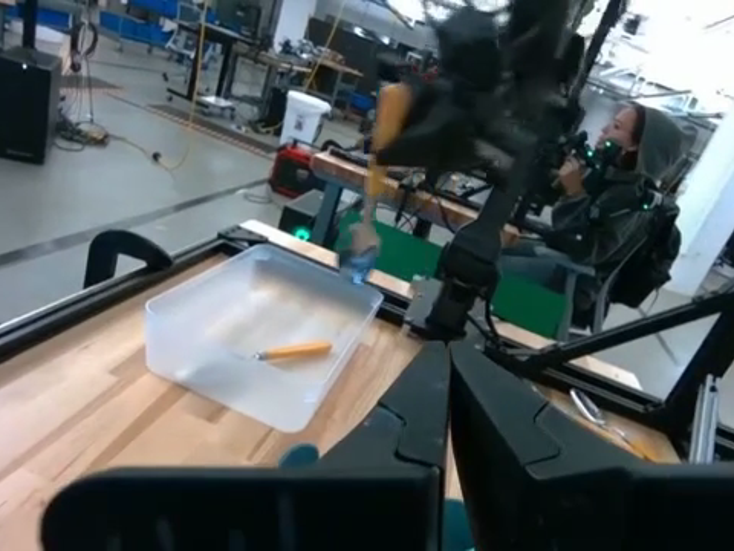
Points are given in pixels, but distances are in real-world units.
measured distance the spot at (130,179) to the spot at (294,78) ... 2.34m
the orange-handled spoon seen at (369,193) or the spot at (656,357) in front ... the orange-handled spoon seen at (369,193)
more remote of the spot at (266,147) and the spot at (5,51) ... the spot at (266,147)
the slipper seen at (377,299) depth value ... no slipper visible
